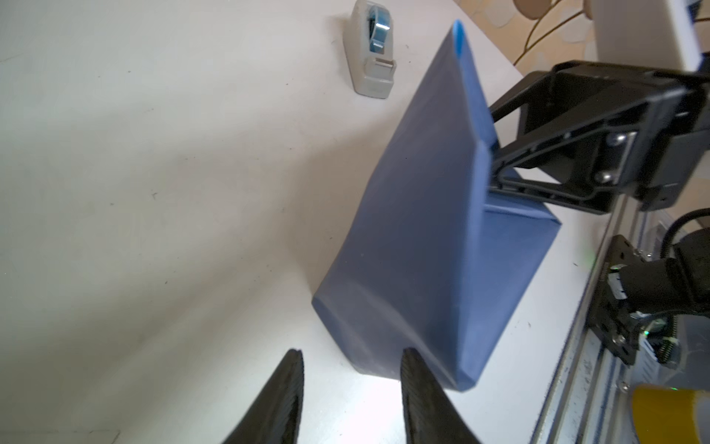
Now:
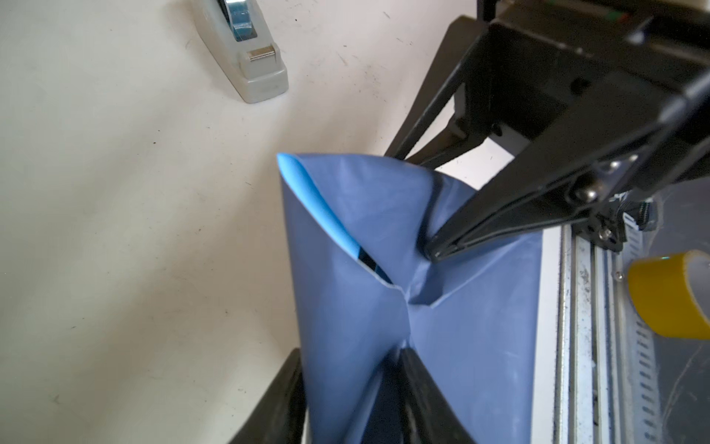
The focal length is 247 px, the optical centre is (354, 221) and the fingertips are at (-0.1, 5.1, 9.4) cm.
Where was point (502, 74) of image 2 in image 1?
[553, 109]
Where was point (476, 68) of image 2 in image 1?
[536, 97]
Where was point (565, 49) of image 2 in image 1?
[598, 78]
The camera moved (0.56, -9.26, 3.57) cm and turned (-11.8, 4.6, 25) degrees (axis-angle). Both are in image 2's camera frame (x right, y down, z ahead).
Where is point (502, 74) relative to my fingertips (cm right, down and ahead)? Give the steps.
In image 1: (553, 109)
Lens distortion: small
Corrected for the turn = (553, 109) rotated by (11.8, -4.6, -25) degrees = (469, -32)
Shift in y = -32 - 74 = -106 px
Pixels from centre = -32 - 221 = -253 px
Depth = (focal length * move down - pixels from centre * move ahead) / shift = (247 * (-9.26) - (-253) * 3.57) / (-106) = (-2287.22 - (-903.21)) / (-106) = -1384.01 / (-106) = 13.1 cm
Right of the camera ~ 7.9 cm
Down from the camera ~ -7.3 cm
Offset = (right, down, depth) - fingertips = (7.9, -7.3, 13.1) - (-0.1, 5.1, 9.4) = (8.0, -12.4, 3.7) cm
Between the fingers? no
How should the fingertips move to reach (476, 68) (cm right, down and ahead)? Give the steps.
In image 1: (536, 97)
Lens distortion: small
Corrected for the turn = (536, 97) rotated by (11.8, -4.6, -25) degrees = (448, -39)
Shift in y = -39 - 68 = -107 px
Pixels from centre = -39 - 221 = -260 px
Depth = (focal length * move down - pixels from centre * move ahead) / shift = (247 * (-9.26) - (-260) * 3.57) / (-107) = (-2287.22 - (-928.2)) / (-107) = -1359.02 / (-107) = 12.7 cm
Right of the camera ~ 6.3 cm
Down from the camera ~ -7.4 cm
Offset = (right, down, depth) - fingertips = (6.3, -7.4, 12.7) - (-0.1, 5.1, 9.4) = (6.4, -12.5, 3.3) cm
Between the fingers? no
